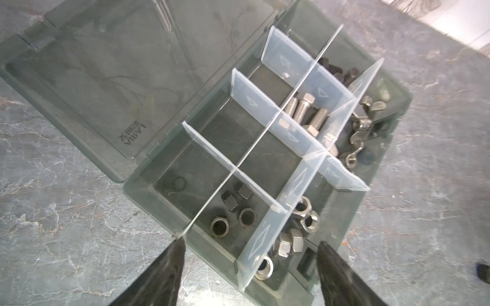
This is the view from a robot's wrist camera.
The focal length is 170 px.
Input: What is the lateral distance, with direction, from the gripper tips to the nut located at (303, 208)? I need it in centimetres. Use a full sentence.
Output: To line the gripper up with the nut located at (303, 208), it needs to move 6.7 centimeters right.
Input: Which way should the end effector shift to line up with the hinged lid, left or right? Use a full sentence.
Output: To line up with the hinged lid, the gripper must shift left.
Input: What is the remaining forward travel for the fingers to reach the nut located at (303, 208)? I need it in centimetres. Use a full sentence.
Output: Along the tool axis, the nut located at (303, 208) sits beyond the tool tip by 9.5 centimeters.
